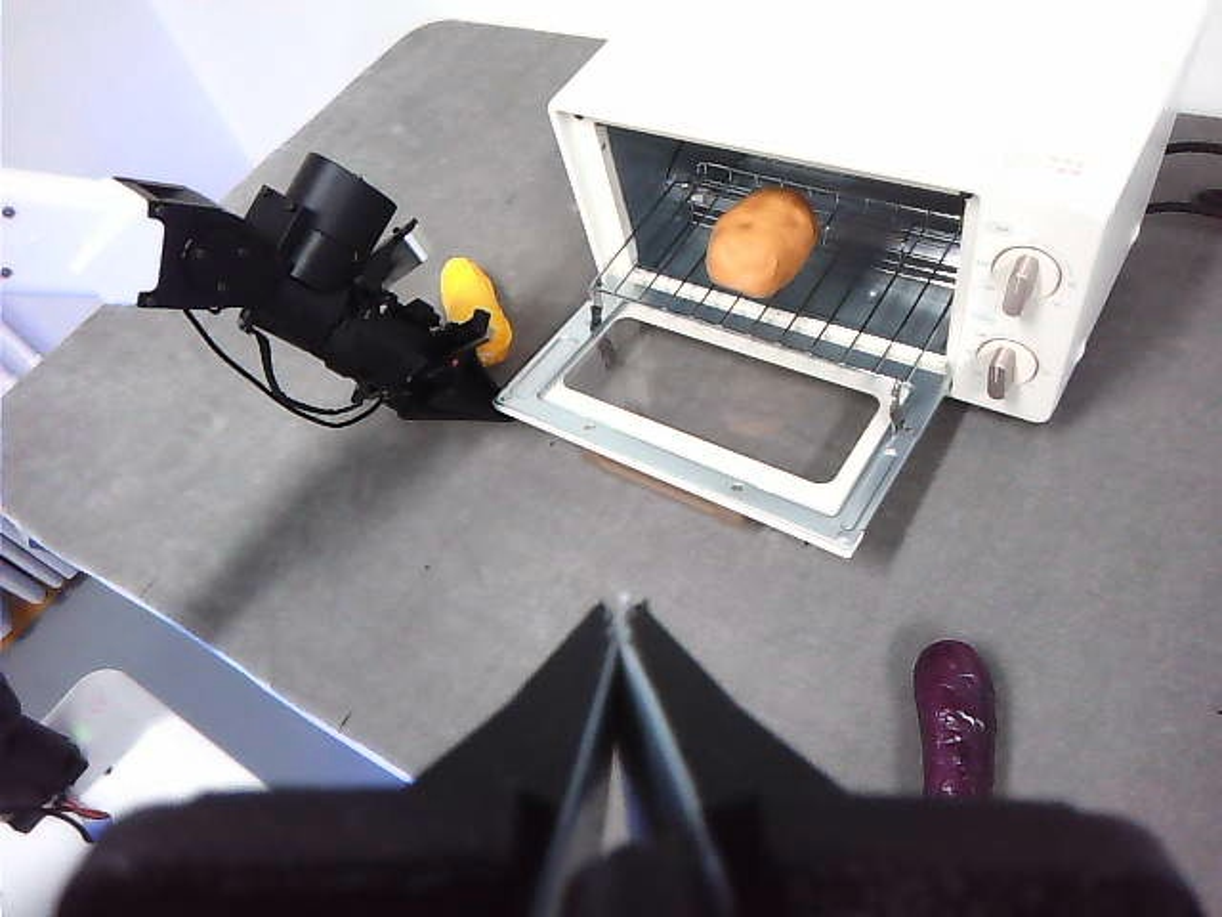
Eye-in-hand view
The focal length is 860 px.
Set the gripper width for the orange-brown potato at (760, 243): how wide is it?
around 6.6 cm
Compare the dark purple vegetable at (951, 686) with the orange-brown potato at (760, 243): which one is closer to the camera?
the dark purple vegetable
